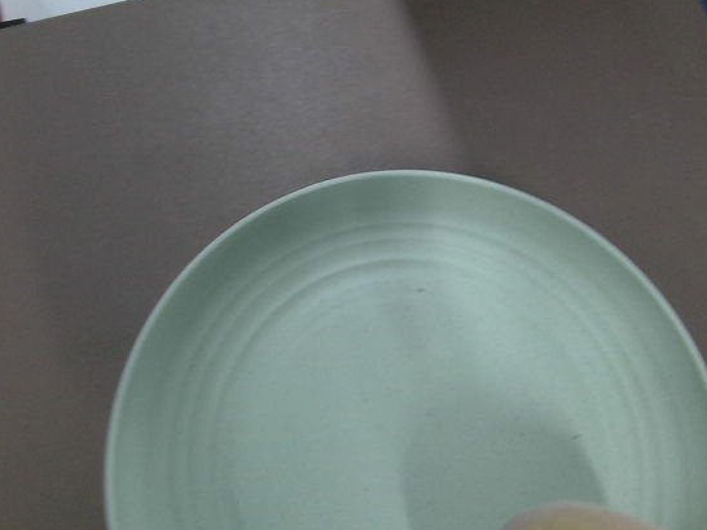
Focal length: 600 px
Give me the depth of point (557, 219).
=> Around 9.6 inches.
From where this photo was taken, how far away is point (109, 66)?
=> Around 10.8 inches.
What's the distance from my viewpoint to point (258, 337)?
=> Around 9.6 inches.
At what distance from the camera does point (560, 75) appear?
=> Around 11.1 inches.
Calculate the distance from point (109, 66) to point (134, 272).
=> Around 3.8 inches.
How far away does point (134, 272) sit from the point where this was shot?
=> Around 10.1 inches.
